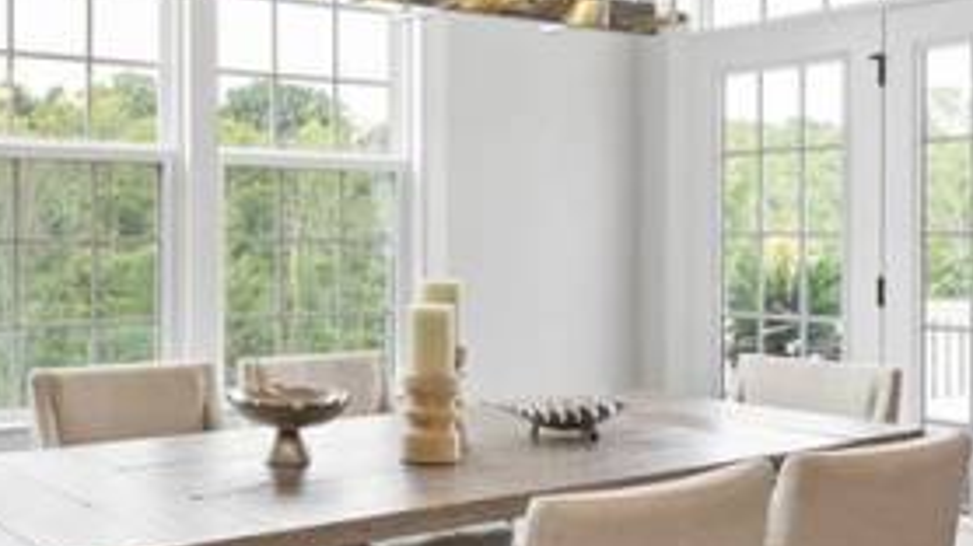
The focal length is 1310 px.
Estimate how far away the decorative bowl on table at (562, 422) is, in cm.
301.4
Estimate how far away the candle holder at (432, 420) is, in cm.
265.6
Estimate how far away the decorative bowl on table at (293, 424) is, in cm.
252.9
